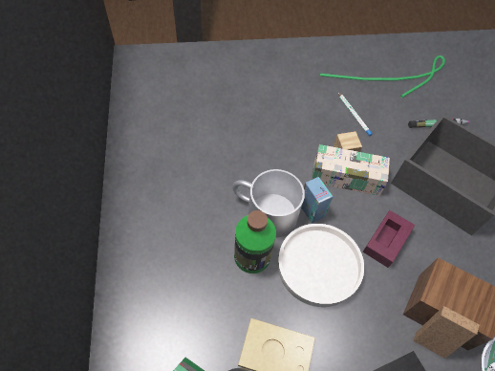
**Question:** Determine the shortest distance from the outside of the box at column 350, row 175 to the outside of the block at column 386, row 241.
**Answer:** approx. 1.7 inches

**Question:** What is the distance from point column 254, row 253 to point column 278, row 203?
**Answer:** approx. 6.7 inches

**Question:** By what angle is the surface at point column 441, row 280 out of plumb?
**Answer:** approx. 90 deg

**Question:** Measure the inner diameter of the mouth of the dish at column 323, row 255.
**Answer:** approx. 5.3 inches

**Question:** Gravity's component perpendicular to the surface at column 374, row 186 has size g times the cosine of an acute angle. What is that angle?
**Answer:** approx. 90 deg

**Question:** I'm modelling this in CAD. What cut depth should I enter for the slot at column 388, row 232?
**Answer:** approx. 0.9 inches

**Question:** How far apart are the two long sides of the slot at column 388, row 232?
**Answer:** approx. 1.0 inches

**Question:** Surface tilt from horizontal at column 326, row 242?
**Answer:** approx. 0 deg

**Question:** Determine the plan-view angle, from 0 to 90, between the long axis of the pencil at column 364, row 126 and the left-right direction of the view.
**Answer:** approx. 64 deg

